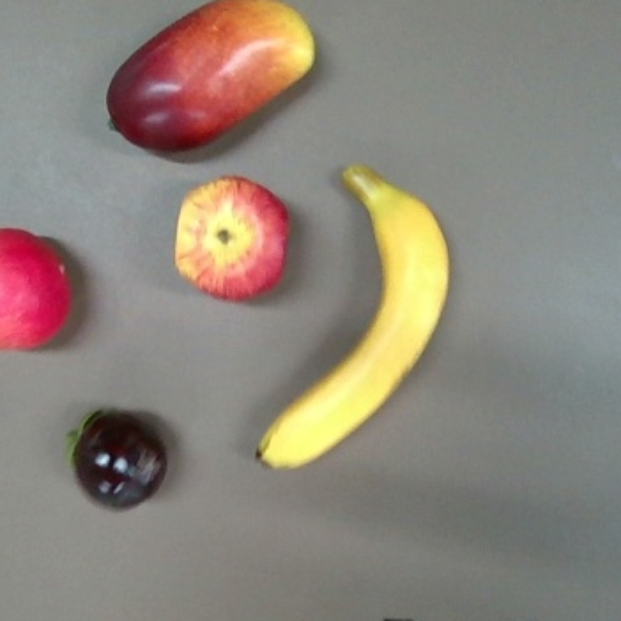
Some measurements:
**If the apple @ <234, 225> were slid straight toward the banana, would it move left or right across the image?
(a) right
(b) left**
a

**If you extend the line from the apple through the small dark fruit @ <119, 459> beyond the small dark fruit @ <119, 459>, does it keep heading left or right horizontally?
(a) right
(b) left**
b

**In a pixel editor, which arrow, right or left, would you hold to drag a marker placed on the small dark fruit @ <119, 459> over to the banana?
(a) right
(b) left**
a

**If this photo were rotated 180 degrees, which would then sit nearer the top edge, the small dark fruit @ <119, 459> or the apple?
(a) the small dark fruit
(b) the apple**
a

